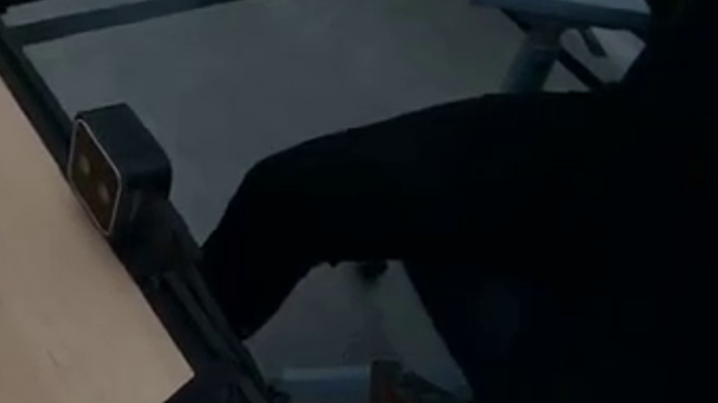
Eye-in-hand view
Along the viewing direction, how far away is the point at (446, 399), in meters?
0.090m
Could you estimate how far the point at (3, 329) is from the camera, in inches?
10.8in
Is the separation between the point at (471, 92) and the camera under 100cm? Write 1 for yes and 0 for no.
0
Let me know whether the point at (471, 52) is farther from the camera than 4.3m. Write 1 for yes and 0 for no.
0
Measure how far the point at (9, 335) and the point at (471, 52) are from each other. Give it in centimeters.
198.1cm
